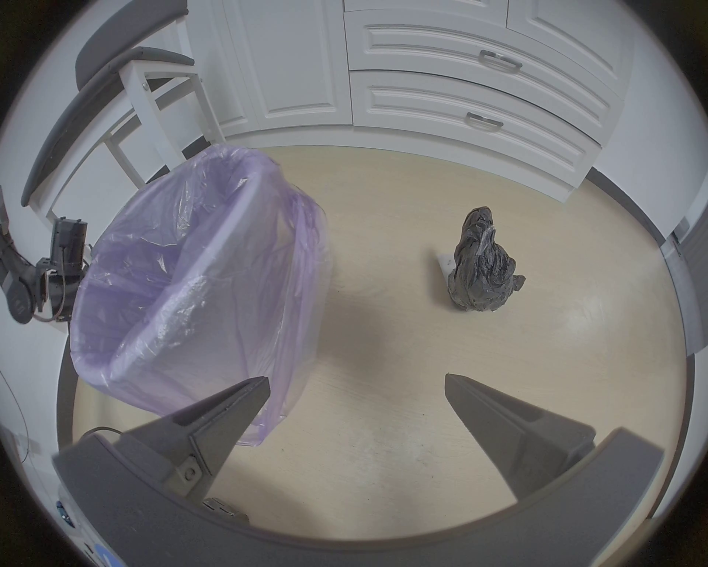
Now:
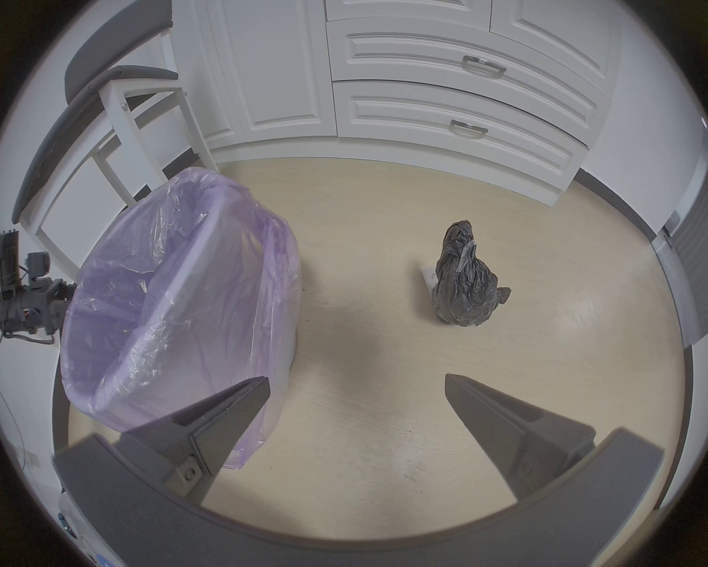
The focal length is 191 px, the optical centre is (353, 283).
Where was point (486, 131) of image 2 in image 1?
[501, 124]
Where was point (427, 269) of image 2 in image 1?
[443, 256]
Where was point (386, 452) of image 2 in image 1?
[400, 435]
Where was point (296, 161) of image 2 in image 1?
[310, 149]
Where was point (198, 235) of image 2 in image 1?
[239, 197]
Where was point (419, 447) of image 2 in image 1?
[432, 431]
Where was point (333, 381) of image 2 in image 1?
[349, 363]
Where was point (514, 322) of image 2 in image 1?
[526, 312]
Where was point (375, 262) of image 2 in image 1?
[391, 248]
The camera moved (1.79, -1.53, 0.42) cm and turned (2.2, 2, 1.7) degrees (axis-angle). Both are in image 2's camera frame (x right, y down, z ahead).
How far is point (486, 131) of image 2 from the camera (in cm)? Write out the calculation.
Same point in image 1: (501, 124)
Lens distortion: too large to triangulate
Depth ≈ 37.8 cm
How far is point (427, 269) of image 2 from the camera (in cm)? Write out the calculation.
Same point in image 1: (443, 256)
Lens distortion: small
Without the rotation = (443, 256) rotated by (-2.2, -2, -1.7) degrees = (434, 261)
Shift in y = 261 - 269 = -8 px, too small to triangulate
Depth ≈ 35.3 cm
